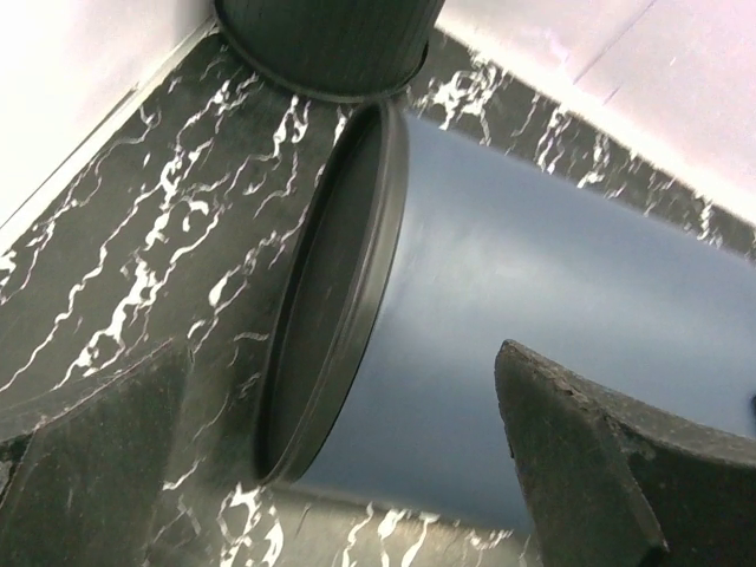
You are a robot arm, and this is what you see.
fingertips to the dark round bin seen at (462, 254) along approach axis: 71 mm
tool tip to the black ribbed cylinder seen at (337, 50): 390 mm
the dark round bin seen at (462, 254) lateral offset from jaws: 51 mm to the right
